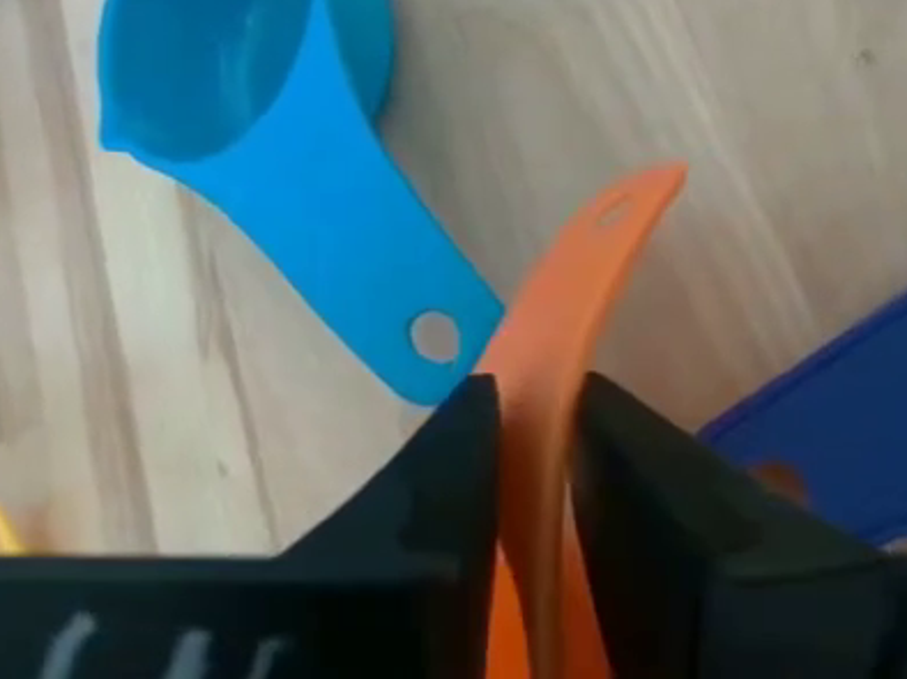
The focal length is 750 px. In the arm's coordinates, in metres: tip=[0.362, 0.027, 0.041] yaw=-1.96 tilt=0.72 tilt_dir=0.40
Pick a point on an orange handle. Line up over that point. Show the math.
Orange handle: pixel (549, 652)
Where the gripper would land: (627, 396)
Error right in the image ≈ 0.013 m (measured in the arm's xy plane; from this camera angle, the point appears left of the landing spot)
Error up in the image ≈ -0.025 m
Image right, in the arm's axes = (cos(yaw), sin(yaw)) = (cos(-1.96), sin(-1.96)) = (-0.379, -0.925)
Image up, in the arm's axes = (-sin(yaw), cos(yaw)) = (0.925, -0.379)
Move = error right * image right + error up * image up = 0.013 * (-0.379, -0.925) + (-0.025) * (0.925, -0.379) = (-0.028, -0.003) m
Goal = tip + move = (0.362, 0.027) + (-0.028, -0.003) = (0.334, 0.024) m
Distance to move = sqrt((-0.028)^2 + (-0.003)^2) = 0.028 m
Already lined up (within 0.02 m)? 0.028 >= 0.02, so no
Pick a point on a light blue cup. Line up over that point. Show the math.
Light blue cup: pixel (247, 19)
Where the gripper would land: (627, 396)
Error right in the image ≈ -0.098 m
Error up in the image ≈ 0.099 m
Image right, in the arm's axes = (cos(yaw), sin(yaw)) = (cos(-1.96), sin(-1.96)) = (-0.379, -0.925)
Image up, in the arm's axes = (-sin(yaw), cos(yaw)) = (0.925, -0.379)
Move = error right * image right + error up * image up = -0.098 * (-0.379, -0.925) + 0.099 * (0.925, -0.379) = (0.129, 0.053) m
Goal = tip + move = (0.362, 0.027) + (0.129, 0.053) = (0.491, 0.080) m
Distance to move = sqrt(0.129^2 + 0.053^2) = 0.139 m
Already lined up (within 0.02 m)? 0.139 >= 0.02, so no
